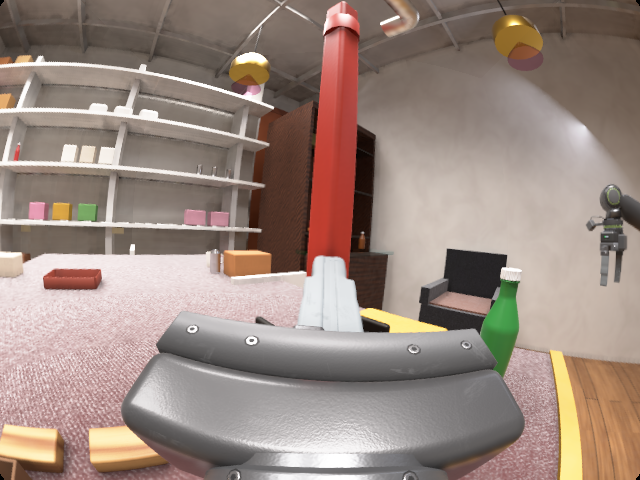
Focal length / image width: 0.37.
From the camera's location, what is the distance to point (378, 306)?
2816mm

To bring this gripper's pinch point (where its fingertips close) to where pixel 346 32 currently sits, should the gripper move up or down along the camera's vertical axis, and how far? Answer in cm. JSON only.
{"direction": "up", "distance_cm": 21.0}

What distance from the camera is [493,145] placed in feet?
6.297

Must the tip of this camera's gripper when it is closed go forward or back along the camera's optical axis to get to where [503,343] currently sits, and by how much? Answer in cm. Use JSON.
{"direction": "forward", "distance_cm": 11.0}

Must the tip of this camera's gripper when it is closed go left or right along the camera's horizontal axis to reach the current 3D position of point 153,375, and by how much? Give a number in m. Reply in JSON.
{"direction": "left", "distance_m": 0.050}

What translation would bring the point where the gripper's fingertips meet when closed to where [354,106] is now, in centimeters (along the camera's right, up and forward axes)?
(2.3, 12.9, 1.0)

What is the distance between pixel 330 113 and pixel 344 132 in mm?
20

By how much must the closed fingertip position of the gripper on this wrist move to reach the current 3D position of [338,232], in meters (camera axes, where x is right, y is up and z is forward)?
(0.008, 0.026, 0.008)

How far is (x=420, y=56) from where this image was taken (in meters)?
2.416

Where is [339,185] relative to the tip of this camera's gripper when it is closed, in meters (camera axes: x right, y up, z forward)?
(0.008, 0.059, 0.005)

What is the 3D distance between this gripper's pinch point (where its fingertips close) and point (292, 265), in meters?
2.251

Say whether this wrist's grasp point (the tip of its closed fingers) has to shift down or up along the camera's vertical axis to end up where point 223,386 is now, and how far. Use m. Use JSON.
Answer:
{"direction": "down", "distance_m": 0.016}

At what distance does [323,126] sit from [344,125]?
0.055 feet

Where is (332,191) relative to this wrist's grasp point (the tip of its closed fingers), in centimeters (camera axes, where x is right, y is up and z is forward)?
(0.3, 5.4, 0.3)

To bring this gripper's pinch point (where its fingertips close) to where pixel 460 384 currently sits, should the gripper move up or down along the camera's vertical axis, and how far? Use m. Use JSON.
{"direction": "down", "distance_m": 0.020}

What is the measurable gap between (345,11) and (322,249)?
0.233 metres

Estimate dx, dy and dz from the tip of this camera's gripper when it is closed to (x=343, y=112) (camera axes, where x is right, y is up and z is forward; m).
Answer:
(0.012, 0.118, 0.002)

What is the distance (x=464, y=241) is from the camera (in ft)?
7.254

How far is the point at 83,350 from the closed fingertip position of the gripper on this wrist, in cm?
56.4

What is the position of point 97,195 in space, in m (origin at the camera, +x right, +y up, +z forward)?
(-2.411, 0.482, 1.760)
